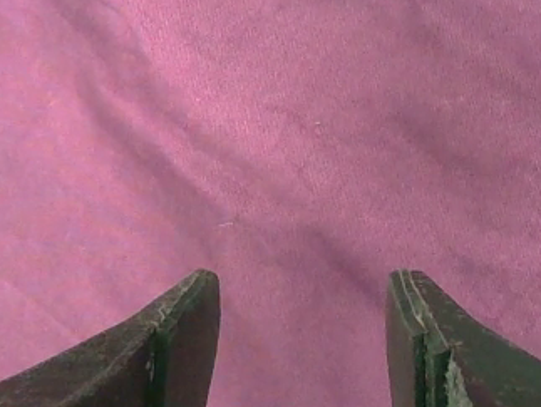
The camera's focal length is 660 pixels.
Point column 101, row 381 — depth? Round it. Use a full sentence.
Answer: In camera coordinates, point column 101, row 381 has a depth of 8 centimetres.
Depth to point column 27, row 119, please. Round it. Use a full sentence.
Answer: Point column 27, row 119 sits 23 centimetres from the camera.
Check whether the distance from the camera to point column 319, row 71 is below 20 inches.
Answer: yep
